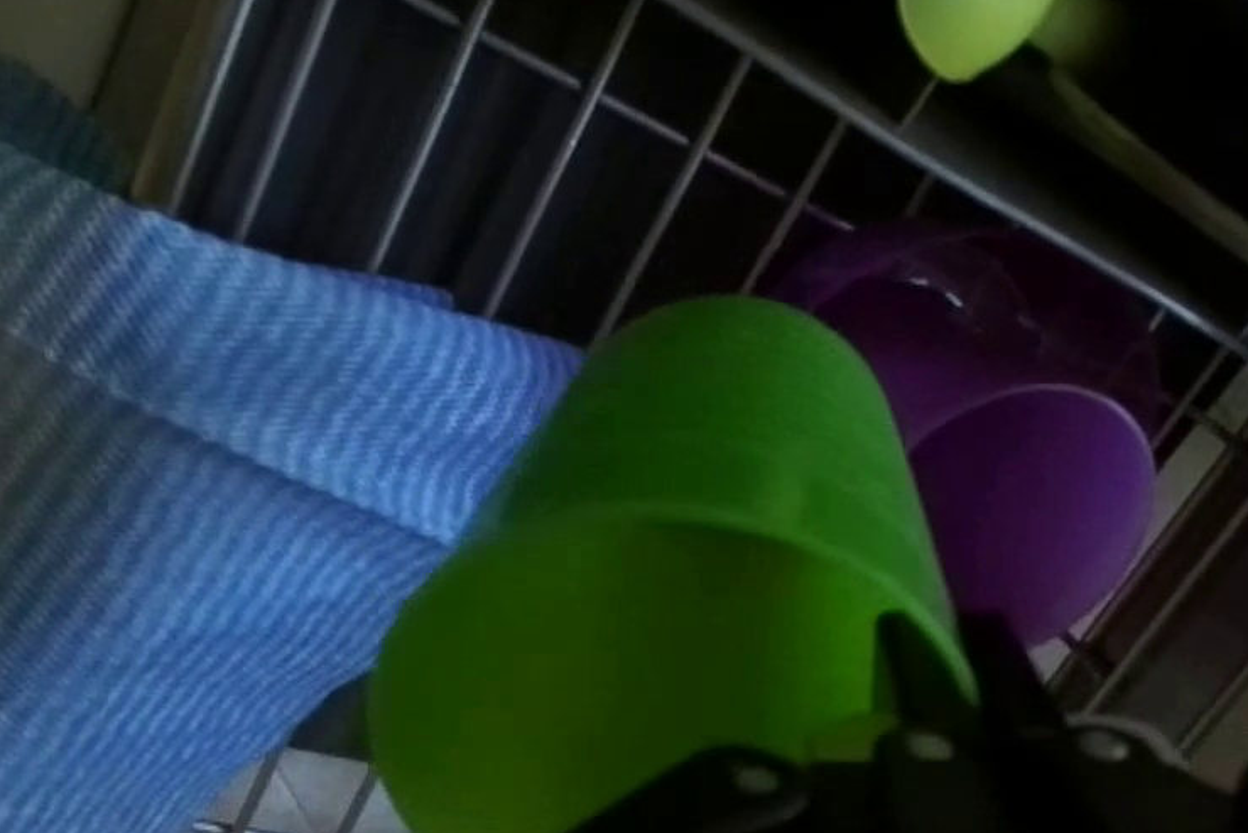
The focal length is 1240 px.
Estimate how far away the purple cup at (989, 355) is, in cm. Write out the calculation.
Real size ≈ 10.1 cm
Edges: (911, 223), (1122, 579)
Size in the image = √((1122 − 911)² + (579 − 223)²) = 414 px
Distance = focal length × real size ÷ size in the image = 1240 × 10.1 ÷ 414 = 30.3 cm
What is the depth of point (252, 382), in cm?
24.3
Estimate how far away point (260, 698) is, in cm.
31.6
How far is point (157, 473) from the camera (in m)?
0.242
